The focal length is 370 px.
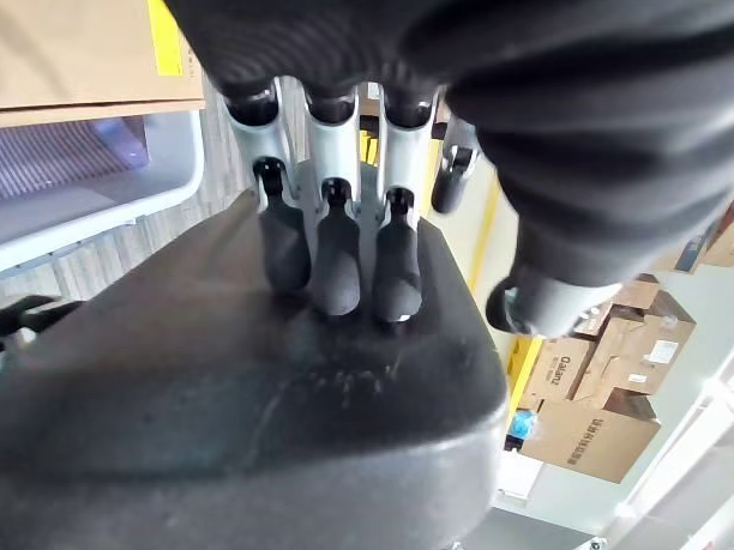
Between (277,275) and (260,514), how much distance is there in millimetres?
66

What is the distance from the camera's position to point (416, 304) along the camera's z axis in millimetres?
110

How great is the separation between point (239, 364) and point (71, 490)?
0.135ft

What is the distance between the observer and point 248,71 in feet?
0.268

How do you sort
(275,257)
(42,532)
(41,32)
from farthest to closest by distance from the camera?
1. (41,32)
2. (275,257)
3. (42,532)

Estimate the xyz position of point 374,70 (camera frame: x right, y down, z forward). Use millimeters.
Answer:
(1, -39, 73)

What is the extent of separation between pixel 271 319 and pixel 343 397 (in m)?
0.036

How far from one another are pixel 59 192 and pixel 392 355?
0.380 meters

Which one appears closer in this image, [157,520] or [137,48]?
[157,520]

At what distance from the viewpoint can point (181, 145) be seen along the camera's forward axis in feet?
1.541

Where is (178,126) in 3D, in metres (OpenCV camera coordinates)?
(-0.234, -0.182, 0.475)

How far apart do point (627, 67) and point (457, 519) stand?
101mm

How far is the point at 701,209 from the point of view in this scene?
0.234ft

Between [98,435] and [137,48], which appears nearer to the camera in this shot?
[98,435]

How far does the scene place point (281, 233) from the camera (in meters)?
0.118

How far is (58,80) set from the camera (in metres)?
0.240

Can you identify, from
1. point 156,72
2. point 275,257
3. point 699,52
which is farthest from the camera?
point 156,72

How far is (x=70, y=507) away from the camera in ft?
0.240

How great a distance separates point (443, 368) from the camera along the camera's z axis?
0.098m

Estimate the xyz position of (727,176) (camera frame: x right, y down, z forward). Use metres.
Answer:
(0.060, -0.016, 0.063)

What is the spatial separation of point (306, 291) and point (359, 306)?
0.019m

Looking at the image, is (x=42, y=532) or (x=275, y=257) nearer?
(x=42, y=532)

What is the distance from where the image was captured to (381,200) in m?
0.126
